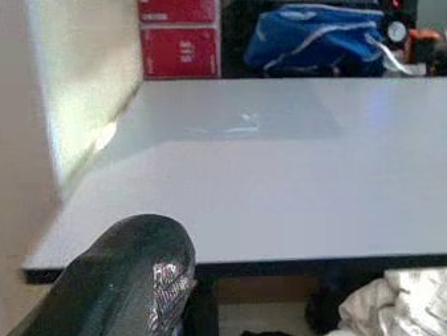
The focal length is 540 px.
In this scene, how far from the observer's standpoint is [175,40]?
3.420 feet

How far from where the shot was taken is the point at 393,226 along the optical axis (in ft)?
1.413

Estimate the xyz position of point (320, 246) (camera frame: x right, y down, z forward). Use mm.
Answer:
(74, 59, 401)

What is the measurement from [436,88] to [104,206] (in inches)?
26.99

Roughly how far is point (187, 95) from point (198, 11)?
0.211 metres

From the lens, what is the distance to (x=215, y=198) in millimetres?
501

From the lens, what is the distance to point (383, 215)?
45.1cm

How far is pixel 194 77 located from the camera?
107.0 centimetres

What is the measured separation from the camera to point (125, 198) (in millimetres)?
504

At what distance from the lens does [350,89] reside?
3.047 feet

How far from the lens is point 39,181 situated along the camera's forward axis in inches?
21.17

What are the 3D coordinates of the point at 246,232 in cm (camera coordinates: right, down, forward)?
(1.9, 5.2, 43.0)

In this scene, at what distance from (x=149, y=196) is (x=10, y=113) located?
0.145 metres

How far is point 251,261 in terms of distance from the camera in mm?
387

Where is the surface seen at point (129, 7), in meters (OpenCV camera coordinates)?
(-0.154, -0.266, 0.931)

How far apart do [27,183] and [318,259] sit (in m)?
0.305

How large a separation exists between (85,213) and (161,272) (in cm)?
40.5

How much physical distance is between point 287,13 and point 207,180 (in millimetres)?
663
